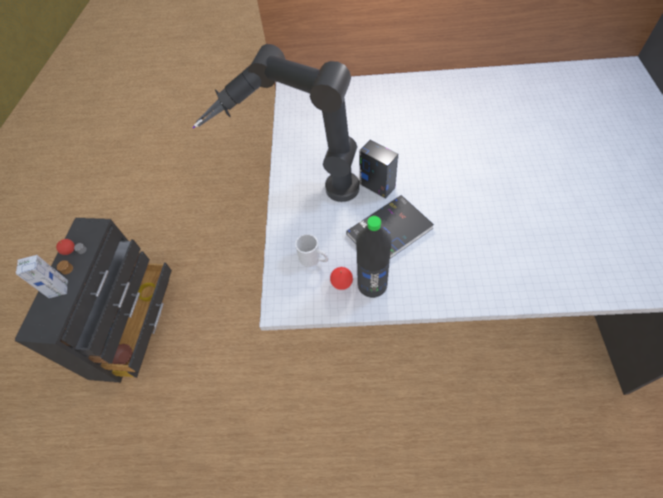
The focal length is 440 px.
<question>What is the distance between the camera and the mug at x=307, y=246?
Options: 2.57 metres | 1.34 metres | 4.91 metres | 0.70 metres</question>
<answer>1.34 metres</answer>
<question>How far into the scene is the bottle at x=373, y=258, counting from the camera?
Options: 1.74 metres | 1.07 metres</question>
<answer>1.07 metres</answer>
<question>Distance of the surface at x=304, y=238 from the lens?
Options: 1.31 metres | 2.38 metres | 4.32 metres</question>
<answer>1.31 metres</answer>
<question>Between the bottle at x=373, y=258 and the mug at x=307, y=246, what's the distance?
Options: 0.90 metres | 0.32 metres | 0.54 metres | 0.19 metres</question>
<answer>0.32 metres</answer>
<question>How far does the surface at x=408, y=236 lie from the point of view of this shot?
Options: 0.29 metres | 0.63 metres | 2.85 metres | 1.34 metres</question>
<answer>1.34 metres</answer>
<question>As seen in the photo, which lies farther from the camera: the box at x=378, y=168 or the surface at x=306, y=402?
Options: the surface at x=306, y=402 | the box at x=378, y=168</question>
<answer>the surface at x=306, y=402</answer>
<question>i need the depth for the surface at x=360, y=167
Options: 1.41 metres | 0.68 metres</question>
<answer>1.41 metres</answer>
